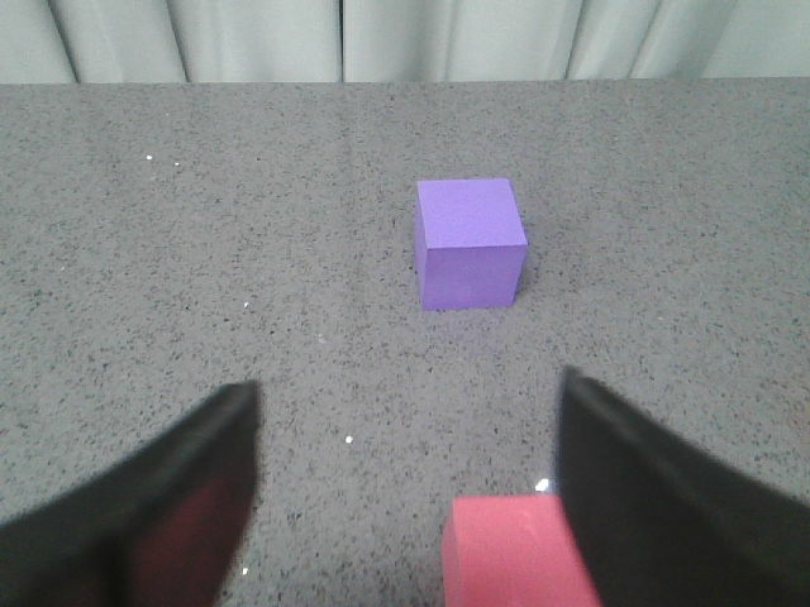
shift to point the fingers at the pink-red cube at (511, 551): Right: 1.8 inches, down: 4.8 inches
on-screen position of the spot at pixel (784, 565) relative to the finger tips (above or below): Below
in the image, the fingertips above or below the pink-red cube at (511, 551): Above
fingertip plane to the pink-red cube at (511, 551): 4.0 inches
